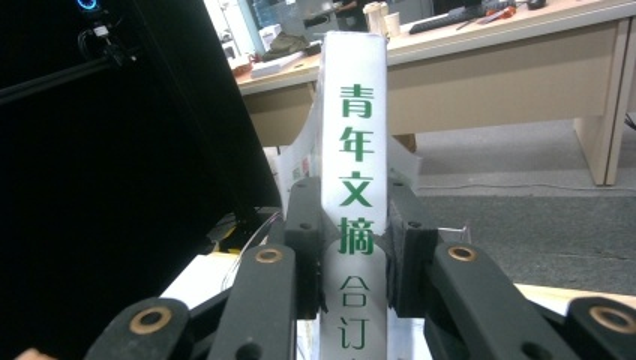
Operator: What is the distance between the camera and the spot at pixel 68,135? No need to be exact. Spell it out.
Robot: one hundred fifteen centimetres
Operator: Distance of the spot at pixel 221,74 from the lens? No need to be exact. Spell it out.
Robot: one hundred thirty-nine centimetres
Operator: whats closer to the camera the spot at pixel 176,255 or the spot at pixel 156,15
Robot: the spot at pixel 156,15
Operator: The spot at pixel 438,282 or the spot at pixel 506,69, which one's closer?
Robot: the spot at pixel 438,282
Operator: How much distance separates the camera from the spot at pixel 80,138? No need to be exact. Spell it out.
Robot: one hundred eighteen centimetres
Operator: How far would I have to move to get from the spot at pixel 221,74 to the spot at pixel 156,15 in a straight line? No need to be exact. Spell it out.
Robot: thirty-two centimetres
